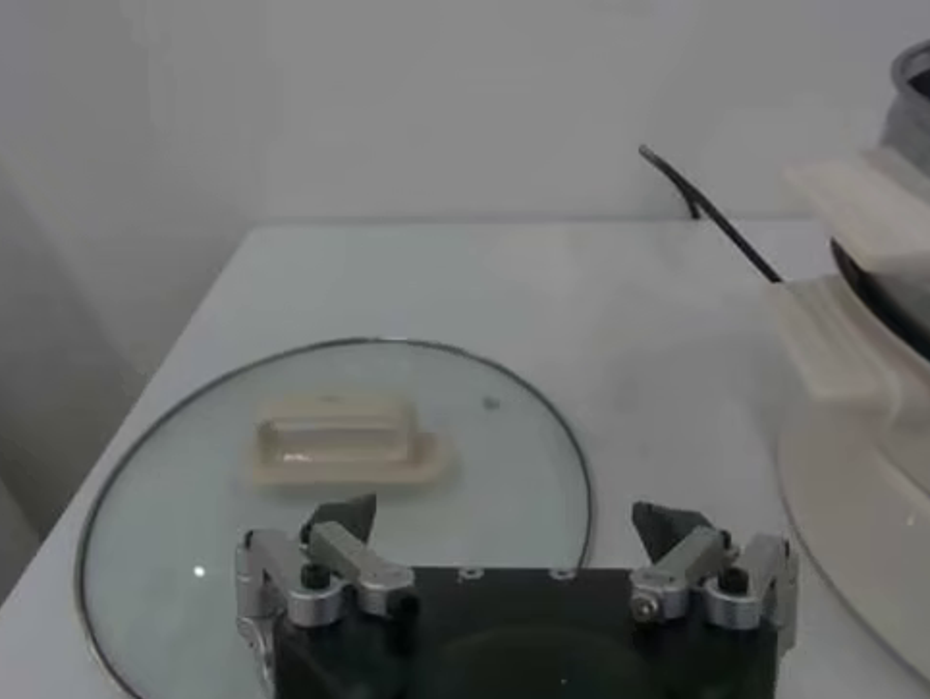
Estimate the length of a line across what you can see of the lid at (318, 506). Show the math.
Actual span ≈ 27.4 cm
Opposite edges: (81, 613), (550, 403)
Span in the image = √((550 - 81)² + (613 - 403)²) = 514 px
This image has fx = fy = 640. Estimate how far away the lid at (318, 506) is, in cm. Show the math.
Distance = focal length · actual span / span in the image = 640 · 27.4 / 514 = 34.1 cm
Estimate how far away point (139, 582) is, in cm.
31.1
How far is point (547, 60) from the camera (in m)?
0.543
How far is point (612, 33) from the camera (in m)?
0.532
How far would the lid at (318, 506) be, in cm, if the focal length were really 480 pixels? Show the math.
Distance = focal length · actual span / span in the image = 480 · 27.4 / 514 = 25.6 cm
